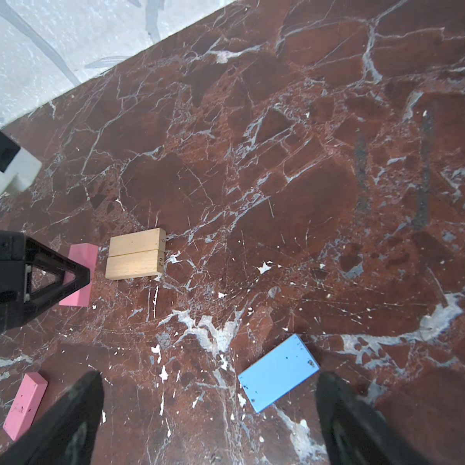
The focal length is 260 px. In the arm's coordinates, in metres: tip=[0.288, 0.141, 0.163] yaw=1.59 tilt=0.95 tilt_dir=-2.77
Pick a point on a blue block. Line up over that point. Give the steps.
Blue block: pixel (281, 370)
Where the gripper would land: (280, 366)
Error right in the picture ≈ 0.001 m
Error up in the picture ≈ -0.003 m
Picture right, in the arm's axes = (cos(yaw), sin(yaw)) = (cos(1.59), sin(1.59)) = (-0.019, 1.000)
Picture up, in the arm's axes = (-sin(yaw), cos(yaw)) = (-1.000, -0.019)
Move = error right × picture right + error up × picture up = 0.001 × (-0.019, 1.000) + (-0.003) × (-1.000, -0.019) = (0.003, 0.001) m
Target = tip + move = (0.288, 0.141) + (0.003, 0.001) = (0.291, 0.142) m
Length of the move = √(0.003² + 0.001²) = 0.003 m
Lined up already (within 0.02 m)? 0.003 < 0.02, so yes
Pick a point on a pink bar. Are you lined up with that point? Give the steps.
Pink bar: pixel (20, 417)
Where the gripper would land: (280, 366)
Error right in the picture ≈ -0.306 m
Error up in the picture ≈ -0.054 m
Picture right, in the arm's axes = (cos(yaw), sin(yaw)) = (cos(1.59), sin(1.59)) = (-0.019, 1.000)
Picture up, in the arm's axes = (-sin(yaw), cos(yaw)) = (-1.000, -0.019)
Move = error right × picture right + error up × picture up = -0.306 × (-0.019, 1.000) + (-0.054) × (-1.000, -0.019) = (0.060, -0.305) m
Target = tip + move = (0.288, 0.141) + (0.060, -0.305) = (0.348, -0.164) m
Length of the move = √(0.060² + (-0.305)²) = 0.311 m
Lined up (within 0.02 m)? 0.311 ≥ 0.02, so no
